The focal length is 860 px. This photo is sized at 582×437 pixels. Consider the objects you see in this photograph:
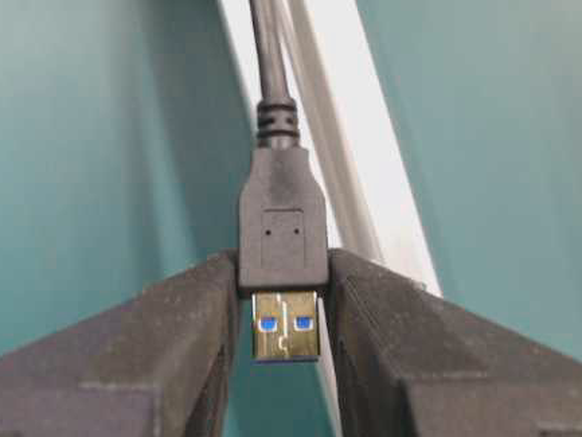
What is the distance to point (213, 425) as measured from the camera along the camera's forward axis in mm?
134

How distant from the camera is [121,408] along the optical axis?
0.078 m

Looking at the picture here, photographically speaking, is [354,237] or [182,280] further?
[354,237]

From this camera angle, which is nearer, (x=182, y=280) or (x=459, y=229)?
(x=182, y=280)

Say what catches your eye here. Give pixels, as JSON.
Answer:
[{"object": "wire", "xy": [281, 227]}]

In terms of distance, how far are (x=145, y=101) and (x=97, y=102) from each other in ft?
0.042

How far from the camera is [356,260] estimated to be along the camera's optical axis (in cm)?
14.3

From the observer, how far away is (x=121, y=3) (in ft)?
0.756

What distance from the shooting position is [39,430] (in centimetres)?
7.4

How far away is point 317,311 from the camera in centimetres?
13.8

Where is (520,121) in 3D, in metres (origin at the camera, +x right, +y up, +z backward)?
(0.059, 0.025, -0.224)

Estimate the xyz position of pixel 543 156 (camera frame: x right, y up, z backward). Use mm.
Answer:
(64, 16, -221)

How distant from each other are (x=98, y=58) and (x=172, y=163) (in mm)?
36

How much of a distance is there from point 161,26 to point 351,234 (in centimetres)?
7.9

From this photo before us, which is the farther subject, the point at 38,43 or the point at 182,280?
the point at 38,43

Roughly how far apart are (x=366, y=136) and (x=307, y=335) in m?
0.075

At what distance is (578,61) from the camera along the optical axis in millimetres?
227

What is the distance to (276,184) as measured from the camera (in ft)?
0.467
